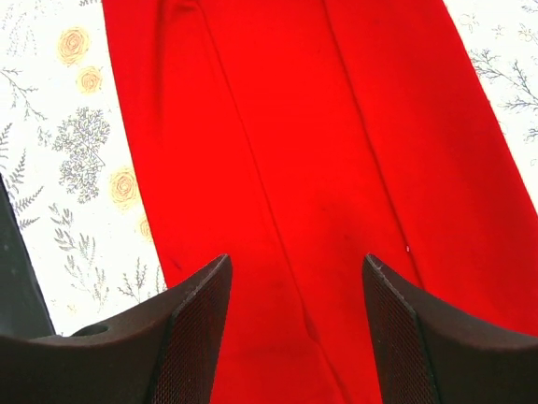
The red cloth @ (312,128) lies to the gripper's right.
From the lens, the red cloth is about 271 millimetres away.
